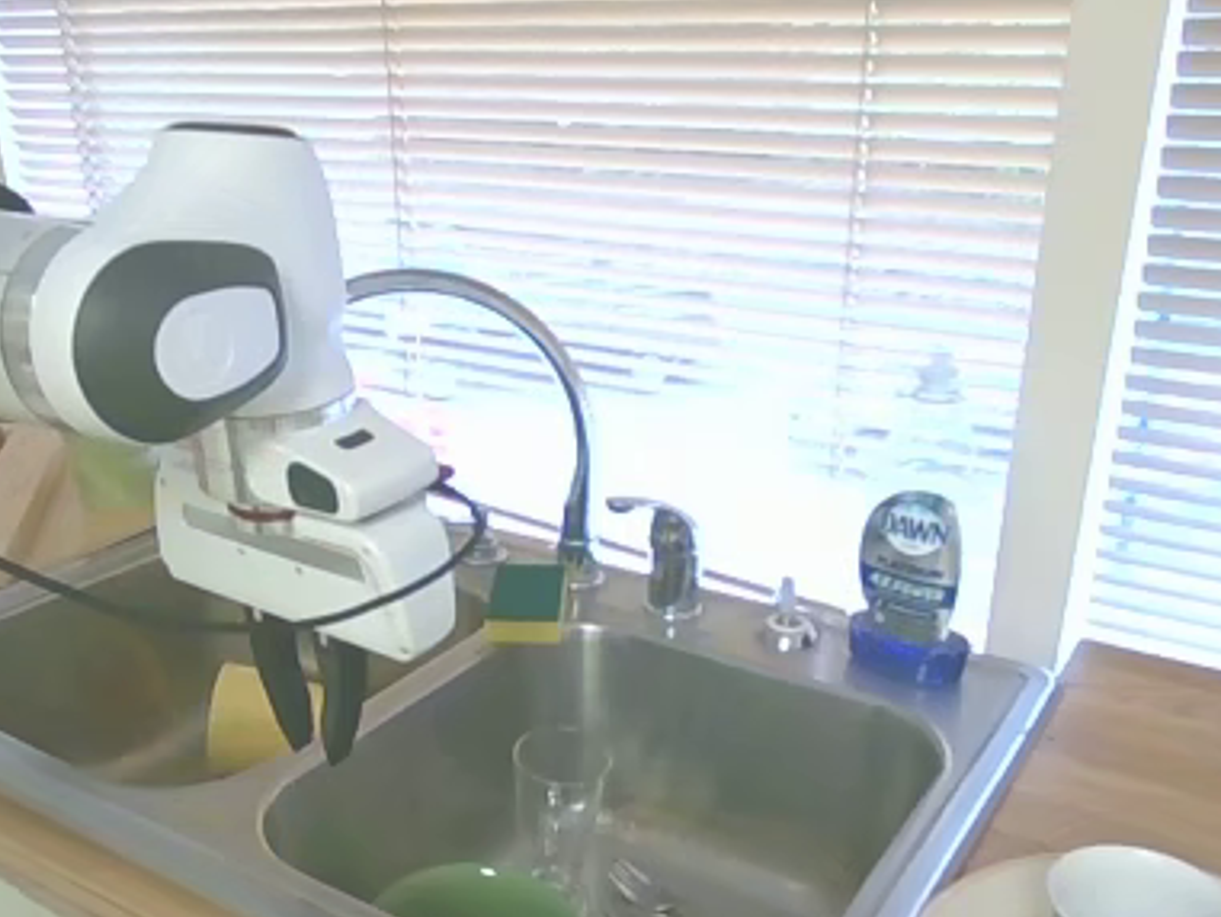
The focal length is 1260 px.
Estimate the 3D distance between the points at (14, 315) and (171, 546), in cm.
22.4
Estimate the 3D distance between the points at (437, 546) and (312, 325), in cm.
12.3
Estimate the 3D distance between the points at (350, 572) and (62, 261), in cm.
20.2
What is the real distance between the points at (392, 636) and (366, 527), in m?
0.058
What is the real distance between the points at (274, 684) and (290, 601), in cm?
7.6
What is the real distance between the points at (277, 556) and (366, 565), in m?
0.073
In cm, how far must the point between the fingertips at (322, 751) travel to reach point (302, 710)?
2.8
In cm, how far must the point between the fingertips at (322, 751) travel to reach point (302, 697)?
3.4
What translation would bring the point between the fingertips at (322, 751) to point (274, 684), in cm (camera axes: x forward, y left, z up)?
-1.6, 2.5, 4.1
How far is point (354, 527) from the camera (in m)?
0.602
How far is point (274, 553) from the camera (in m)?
0.670
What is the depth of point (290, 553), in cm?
66.5
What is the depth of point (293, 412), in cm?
61.1
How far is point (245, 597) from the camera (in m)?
0.704
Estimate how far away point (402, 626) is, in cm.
62.4
